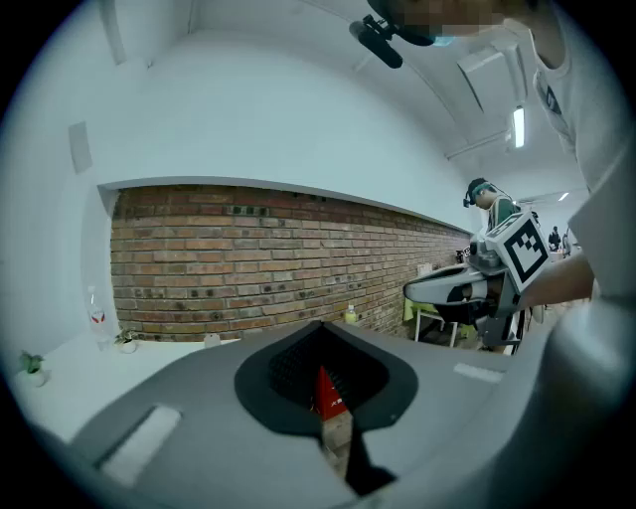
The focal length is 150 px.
Relative to the camera, the surface at (356, 261) sits at a depth of 103 cm.
The segment joining the surface at (329, 124) and the surface at (193, 277) has a length of 117 cm.
The camera sees the surface at (365, 119) at a depth of 96 cm.
The surface at (338, 160) appears at a camera distance of 81 cm.
Taking depth into account, the surface at (356, 261) and the surface at (222, 204) are 88 cm apart.
From the camera's viewpoint, the farther of the surface at (329, 124) and the surface at (222, 204) is the surface at (329, 124).
